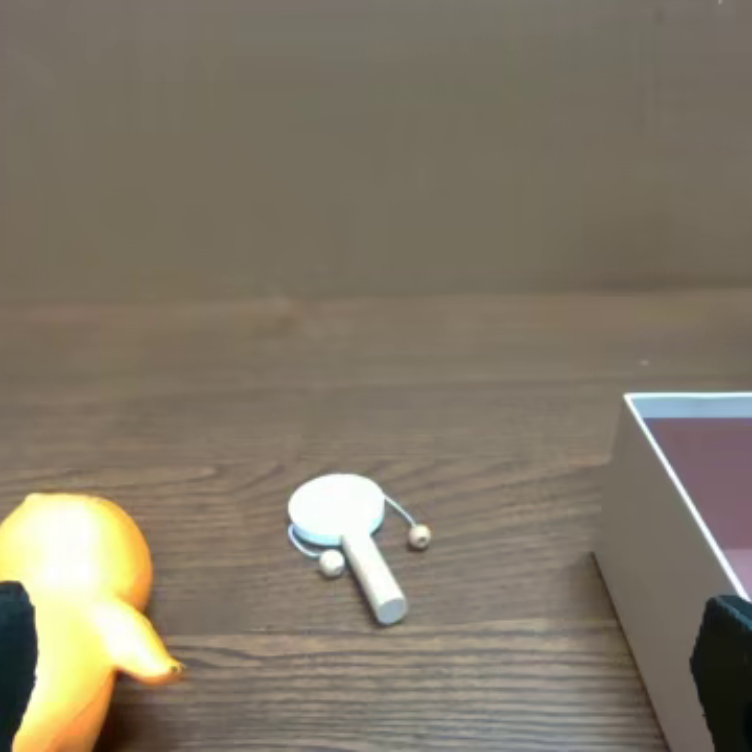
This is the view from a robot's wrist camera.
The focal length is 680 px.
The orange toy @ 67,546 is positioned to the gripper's left.
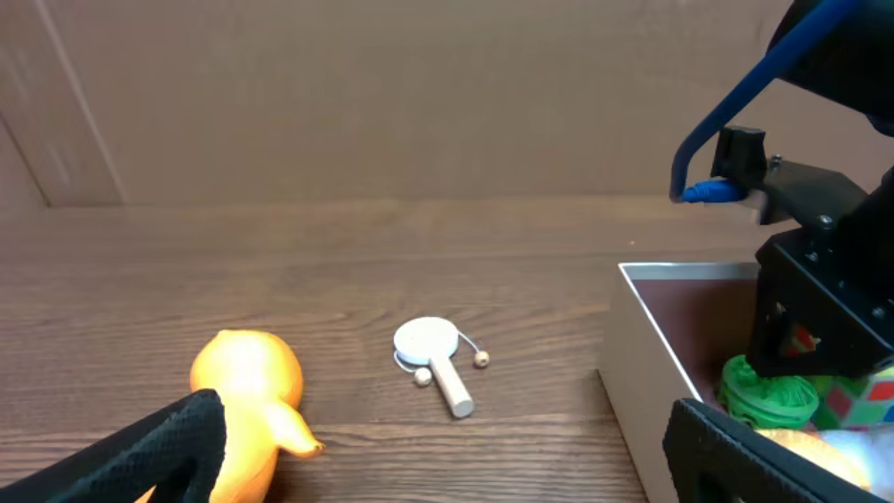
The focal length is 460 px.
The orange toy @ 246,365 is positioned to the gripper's left.
